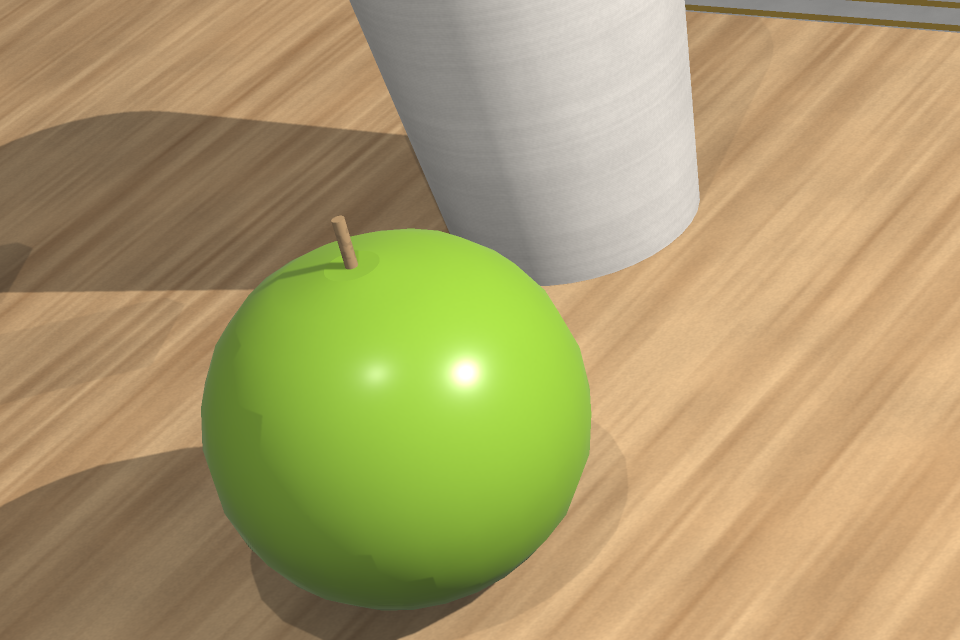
Input: Would you say point (675, 69) is behind point (349, 363), depth-wise, from the camera's view?
Output: Yes
Input: How far is point (470, 233) to point (495, 353)?
Output: About 13.4 cm
Input: Straight-line distance, point (368, 515) to point (349, 363)?
Output: About 2.8 cm
Input: Estimate the camera's range to point (368, 515).
Output: About 49.8 cm
Input: I'm wondering how far point (595, 32) is from point (675, 69).
Output: About 3.1 cm
Input: Give the depth of point (595, 32) relative to the camera.
Output: About 59.4 cm
